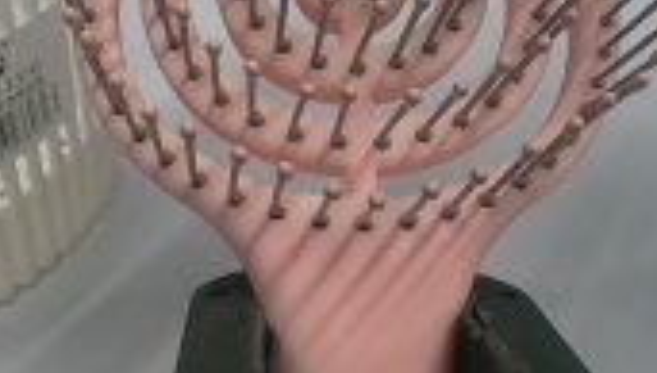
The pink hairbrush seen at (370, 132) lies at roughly 9 cm from the camera.
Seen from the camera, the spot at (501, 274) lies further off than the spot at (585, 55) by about 15 cm.
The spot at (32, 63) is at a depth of 19 cm.
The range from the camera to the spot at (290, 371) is 9 cm.
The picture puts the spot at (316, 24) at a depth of 9 cm.
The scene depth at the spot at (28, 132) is 20 cm.
